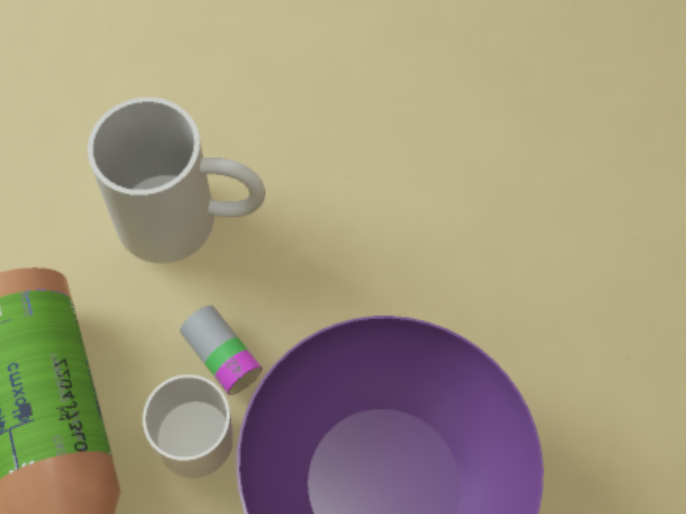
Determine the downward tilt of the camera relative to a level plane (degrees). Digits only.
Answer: 66
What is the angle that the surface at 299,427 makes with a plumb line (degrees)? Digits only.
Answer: 45
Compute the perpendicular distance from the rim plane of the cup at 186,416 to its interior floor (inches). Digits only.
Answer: 1.7
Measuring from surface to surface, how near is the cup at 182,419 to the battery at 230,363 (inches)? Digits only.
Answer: 0.3
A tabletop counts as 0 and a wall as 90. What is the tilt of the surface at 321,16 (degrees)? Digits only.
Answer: 0
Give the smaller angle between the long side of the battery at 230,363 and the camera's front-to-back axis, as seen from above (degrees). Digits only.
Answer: 41
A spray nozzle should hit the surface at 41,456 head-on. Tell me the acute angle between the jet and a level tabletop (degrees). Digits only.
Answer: 87
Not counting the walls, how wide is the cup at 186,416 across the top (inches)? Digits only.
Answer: 1.8
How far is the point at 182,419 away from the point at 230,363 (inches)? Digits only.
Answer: 1.8
